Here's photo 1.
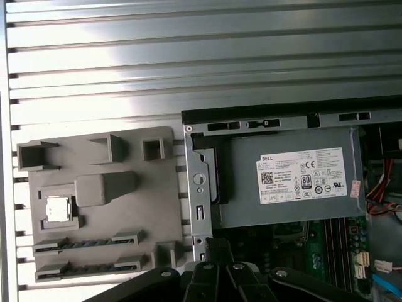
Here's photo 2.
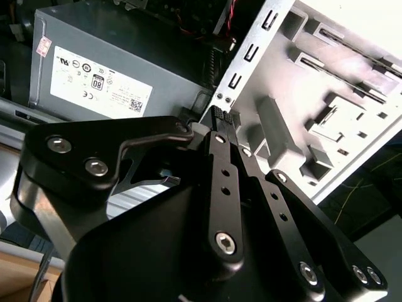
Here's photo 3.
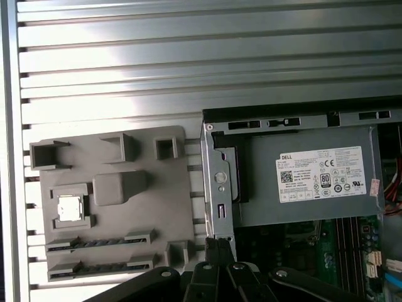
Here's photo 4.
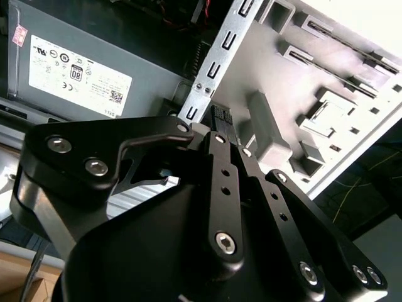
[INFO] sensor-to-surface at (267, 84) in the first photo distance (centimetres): 38.1
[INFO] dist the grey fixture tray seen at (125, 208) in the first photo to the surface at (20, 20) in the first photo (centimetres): 33.2
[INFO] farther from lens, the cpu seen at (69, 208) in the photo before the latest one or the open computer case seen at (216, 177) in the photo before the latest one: cpu
